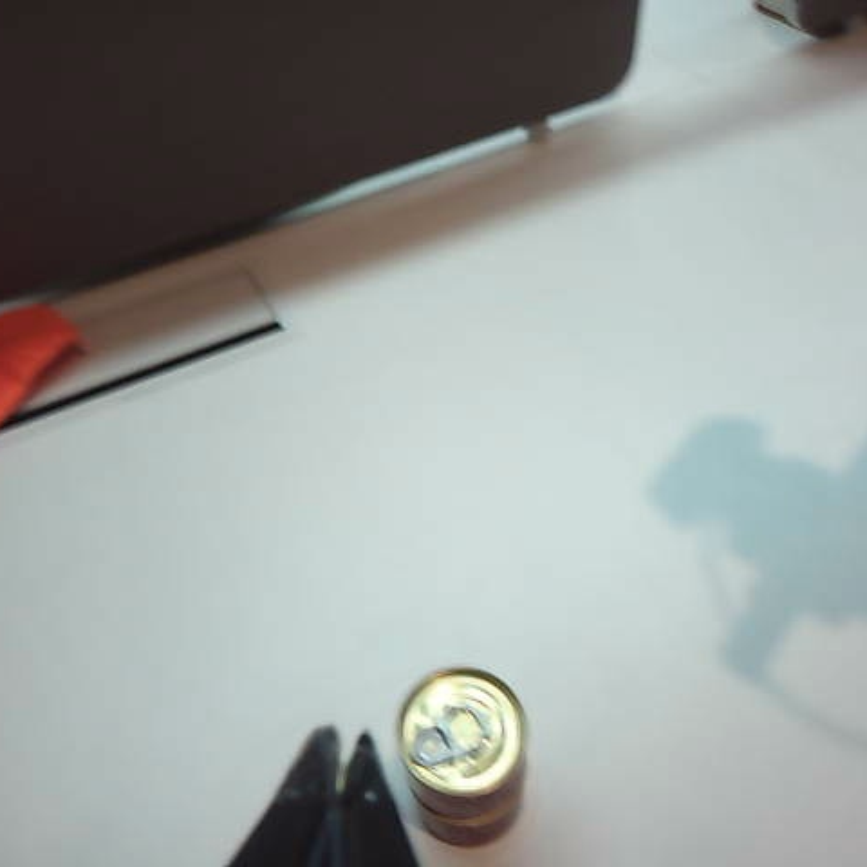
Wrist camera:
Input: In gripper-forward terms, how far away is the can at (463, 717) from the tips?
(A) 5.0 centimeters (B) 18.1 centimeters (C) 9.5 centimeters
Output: B
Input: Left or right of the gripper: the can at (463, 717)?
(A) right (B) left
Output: A
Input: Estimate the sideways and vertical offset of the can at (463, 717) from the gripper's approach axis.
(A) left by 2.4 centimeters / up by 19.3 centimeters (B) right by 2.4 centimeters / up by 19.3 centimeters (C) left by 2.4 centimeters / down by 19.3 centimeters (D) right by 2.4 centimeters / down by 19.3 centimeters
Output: D
